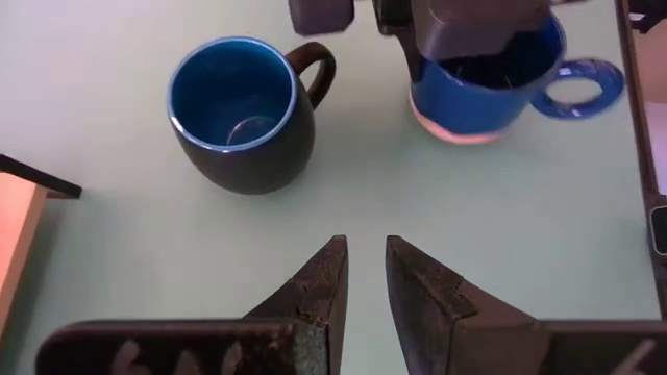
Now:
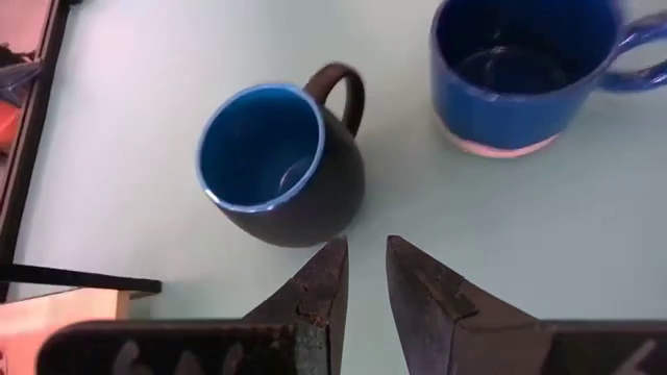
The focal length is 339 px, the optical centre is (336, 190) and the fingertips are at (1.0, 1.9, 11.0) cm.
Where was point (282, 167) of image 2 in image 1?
[240, 115]
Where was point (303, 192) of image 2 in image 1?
[262, 146]
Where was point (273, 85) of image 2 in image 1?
[260, 43]
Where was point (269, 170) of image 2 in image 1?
[227, 114]
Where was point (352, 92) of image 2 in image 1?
[323, 72]
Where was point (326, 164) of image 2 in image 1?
[289, 128]
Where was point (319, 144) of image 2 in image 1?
[288, 108]
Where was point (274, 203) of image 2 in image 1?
[232, 149]
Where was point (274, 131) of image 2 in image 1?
[245, 83]
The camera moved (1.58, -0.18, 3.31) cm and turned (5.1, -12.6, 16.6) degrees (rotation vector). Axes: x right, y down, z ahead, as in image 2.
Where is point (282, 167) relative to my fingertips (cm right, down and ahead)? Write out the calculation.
In image 1: (240, 115)
Lens distortion: small
Without the rotation = (240, 115) rotated by (-5.1, 12.6, -16.6) degrees = (305, 167)
Parallax in x = 305 − 282 = 23 px
Pixels from centre = 305 − 336 = -31 px
Depth = (focal length × move right − pixels from centre × move ahead) / parallax = (339 × 1.58 − (-31) × 3.31) / 23 = (535.62 − (-102.61)) / 23 = 638.23 / 23 = 27.7 cm
Right of the camera = (x − centre x) × depth / focal length = (282 − 336) × 27.7 / 339 = -4.4 cm
Down from the camera = (y − centre y) × depth / focal length = (167 − 190) × 27.7 / 339 = -1.9 cm
From the fingertips = (right, down, depth) − fingertips = (-4.4, -1.9, 27.7) − (1.0, 1.9, 11.0) = (-5.4, -3.8, 16.7) cm
Would the fingertips close on that exact spot? no
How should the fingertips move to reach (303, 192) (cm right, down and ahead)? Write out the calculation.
In image 1: (262, 146)
Lens distortion: small
Without the rotation = (262, 146) rotated by (-5.1, 12.6, -16.6) degrees = (332, 189)
Parallax in x = 332 − 303 = 29 px
Pixels from centre = 332 − 336 = -4 px
Depth = (focal length × move right − pixels from centre × move ahead) / parallax = (339 × 1.58 − (-4) × 3.31) / 29 = (535.62 − (-13.24)) / 29 = 548.86 / 29 = 18.9 cm
Right of the camera = (x − centre x) × depth / focal length = (303 − 336) × 18.9 / 339 = -1.8 cm
Down from the camera = (y − centre y) × depth / focal length = (192 − 190) × 18.9 / 339 = 0.1 cm
From the fingertips = (right, down, depth) − fingertips = (-1.8, 0.1, 18.9) − (1.0, 1.9, 11.0) = (-2.8, -1.8, 7.9) cm
Would the fingertips close on that exact spot? no
